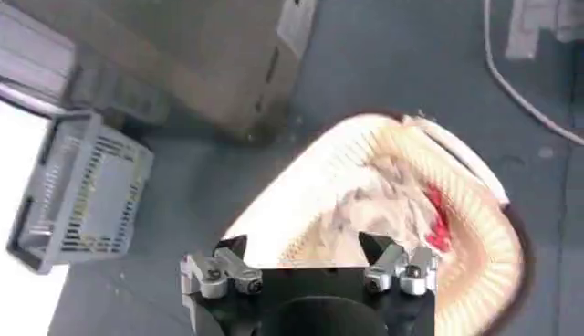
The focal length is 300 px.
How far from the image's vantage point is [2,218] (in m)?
0.943

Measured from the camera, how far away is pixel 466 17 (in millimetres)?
627

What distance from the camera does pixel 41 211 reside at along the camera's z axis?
0.912 meters
